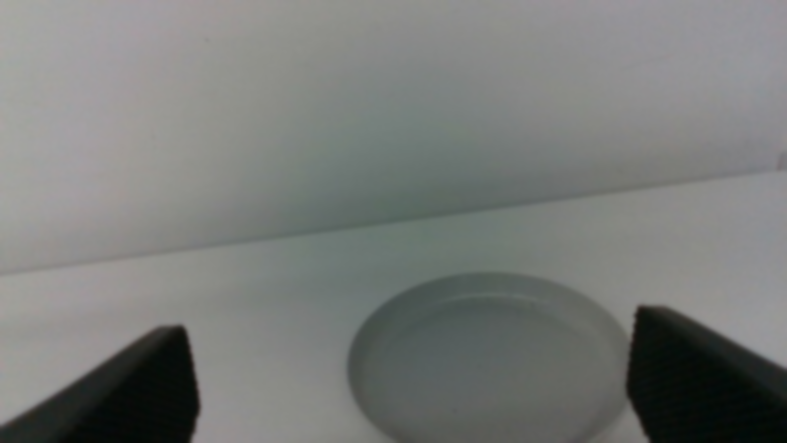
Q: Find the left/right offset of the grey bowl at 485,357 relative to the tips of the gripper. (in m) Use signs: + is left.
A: -0.06
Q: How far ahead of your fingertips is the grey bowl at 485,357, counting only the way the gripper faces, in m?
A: 0.24
